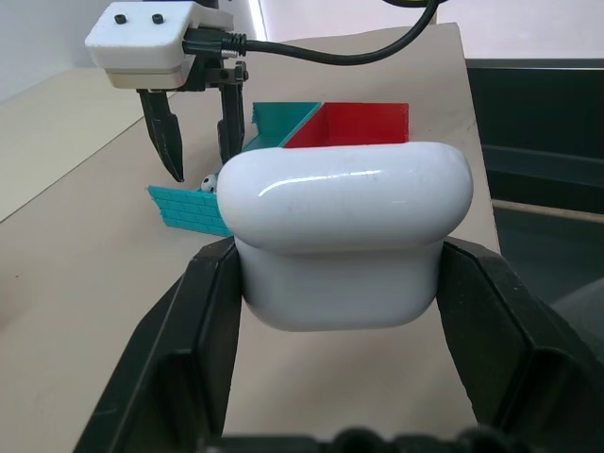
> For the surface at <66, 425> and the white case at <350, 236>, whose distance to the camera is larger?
The surface at <66, 425>.
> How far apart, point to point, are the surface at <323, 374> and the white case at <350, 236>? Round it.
About 10 centimetres.
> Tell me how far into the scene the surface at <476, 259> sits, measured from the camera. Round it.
About 8 centimetres.
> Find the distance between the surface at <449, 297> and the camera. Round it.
About 9 centimetres.
